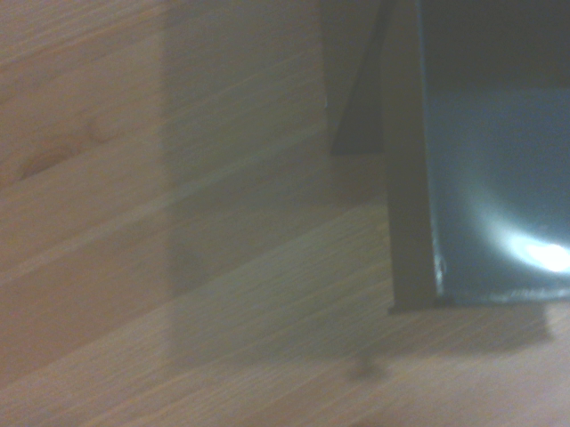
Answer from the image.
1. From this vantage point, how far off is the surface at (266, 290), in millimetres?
280 millimetres.
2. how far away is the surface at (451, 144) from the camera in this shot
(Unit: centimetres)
24.5 centimetres.
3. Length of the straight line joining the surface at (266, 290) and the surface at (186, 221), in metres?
0.057 metres.
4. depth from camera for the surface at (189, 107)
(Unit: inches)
11.9 inches.
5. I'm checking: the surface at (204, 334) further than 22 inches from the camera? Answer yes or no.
No.
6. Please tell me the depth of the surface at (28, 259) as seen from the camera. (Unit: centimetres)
28.0 centimetres.
